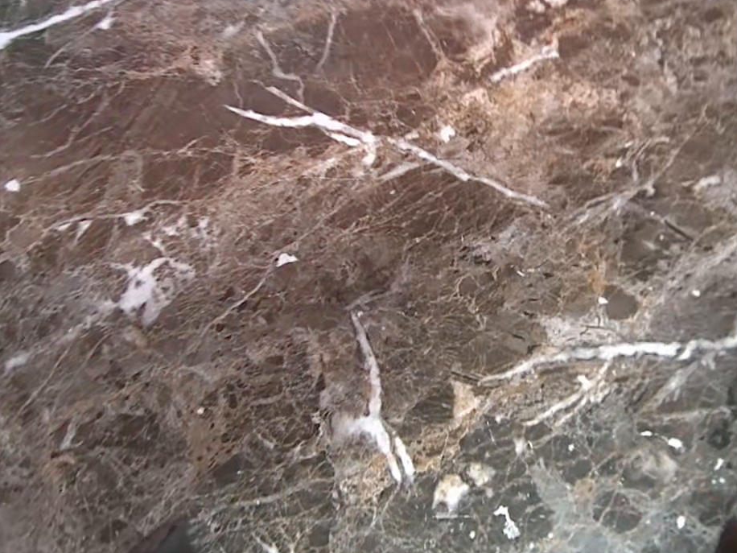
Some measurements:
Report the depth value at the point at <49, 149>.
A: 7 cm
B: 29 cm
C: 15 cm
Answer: B
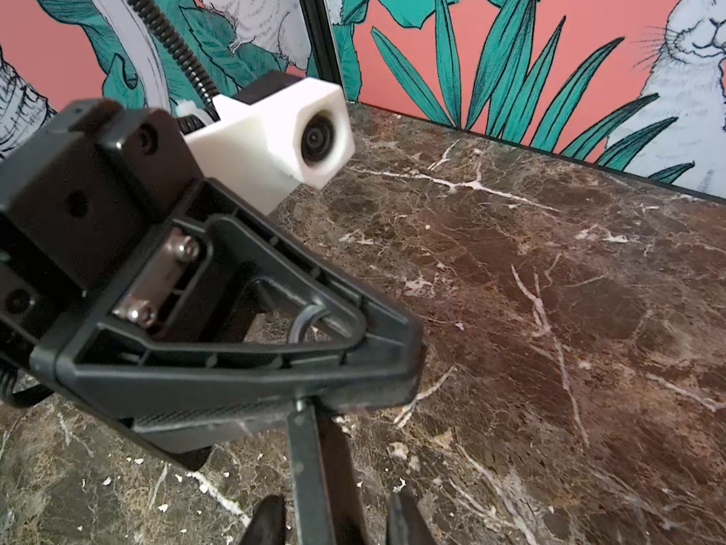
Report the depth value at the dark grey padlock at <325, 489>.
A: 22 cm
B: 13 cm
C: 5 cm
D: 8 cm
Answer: D
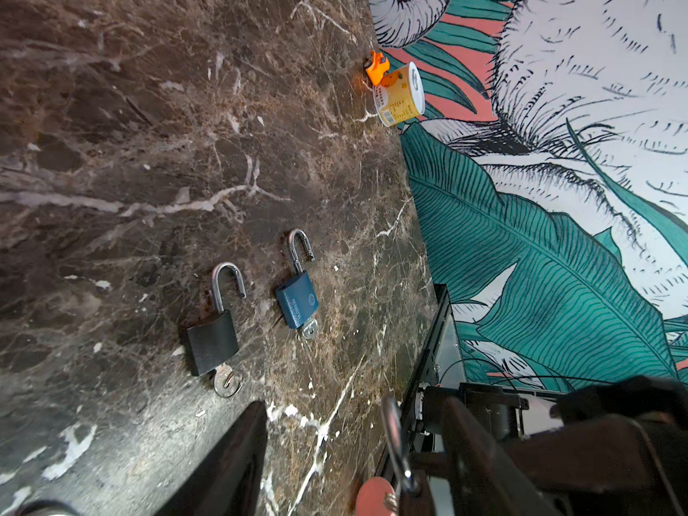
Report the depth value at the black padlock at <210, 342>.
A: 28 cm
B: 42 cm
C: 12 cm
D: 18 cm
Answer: D
